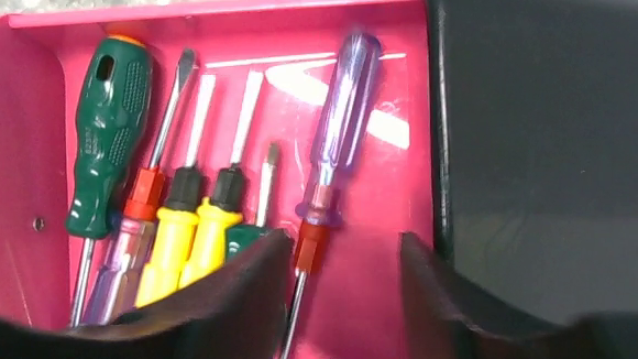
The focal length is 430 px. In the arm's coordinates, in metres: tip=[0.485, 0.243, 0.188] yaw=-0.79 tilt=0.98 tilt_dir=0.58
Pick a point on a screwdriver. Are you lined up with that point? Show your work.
Screwdriver: pixel (113, 100)
Spot straight below the gripper: (319, 236)
Gap right in the picture ≈ -0.085 m
Gap up in the picture ≈ 0.056 m
Picture right, in the arm's axes = (cos(yaw), sin(yaw)) = (cos(-0.79), sin(-0.79)) = (0.704, -0.710)
Picture up, in the arm's axes = (-sin(yaw), cos(yaw)) = (0.710, 0.704)
Move = gap right × picture right + gap up × picture up = -0.085 × (0.704, -0.710) + 0.056 × (0.710, 0.704) = (-0.020, 0.100) m
New position = tip + move = (0.485, 0.243) + (-0.020, 0.100) = (0.465, 0.343) m
Length of the move = √((-0.020)² + 0.100²) = 0.102 m
Lined up (within 0.02 m)? 0.102 ≥ 0.02, so no
